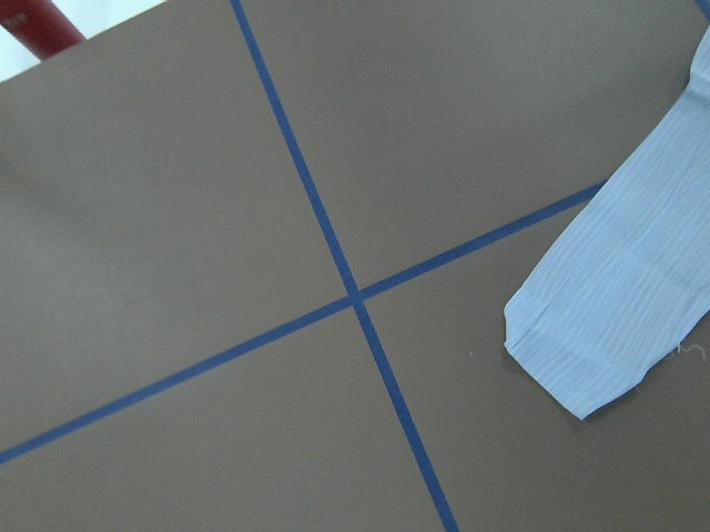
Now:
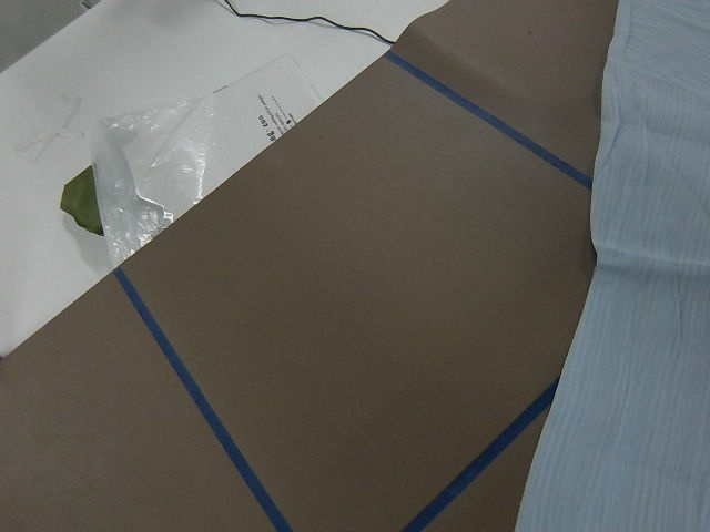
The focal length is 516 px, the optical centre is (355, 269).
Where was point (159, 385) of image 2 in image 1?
[244, 93]
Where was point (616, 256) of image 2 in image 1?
[706, 87]
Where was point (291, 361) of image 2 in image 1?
[369, 104]
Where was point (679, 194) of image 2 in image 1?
out of view
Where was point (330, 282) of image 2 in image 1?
[425, 42]
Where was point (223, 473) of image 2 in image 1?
[286, 179]
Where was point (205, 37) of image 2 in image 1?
out of view
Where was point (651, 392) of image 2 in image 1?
[687, 210]
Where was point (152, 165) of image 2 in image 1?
out of view
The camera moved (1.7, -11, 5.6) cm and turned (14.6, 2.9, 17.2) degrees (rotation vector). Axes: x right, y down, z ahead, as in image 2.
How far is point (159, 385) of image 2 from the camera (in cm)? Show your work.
Same point in image 1: (244, 93)
Lens distortion: small
Corrected for the turn = (244, 93) rotated by (-14.6, -2.9, -17.2) degrees = (195, 270)
Parallax in y = 270 − 385 = -115 px
Pixels from centre = 270 − 269 = 1 px
Depth = (focal length × move down − pixels from centre × move ahead) ÷ parallax = (516 × (-11) − 1 × 5.6) ÷ (-115) = (-5676 − 5.6) ÷ (-115) = -5681.6 ÷ (-115) = 49.4 cm
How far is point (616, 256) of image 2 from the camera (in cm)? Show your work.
Same point in image 1: (706, 87)
Lens distortion: small
Corrected for the turn = (706, 87) rotated by (-14.6, -2.9, -17.2) degrees = (602, 146)
Parallax in y = 146 − 256 = -110 px
Pixels from centre = 146 − 269 = -123 px
Depth = (focal length × move down − pixels from centre × move ahead) ÷ parallax = (516 × (-11) − (-123) × 5.6) ÷ (-110) = (-5676 − (-688.8)) ÷ (-110) = -4987.2 ÷ (-110) = 45.3 cm
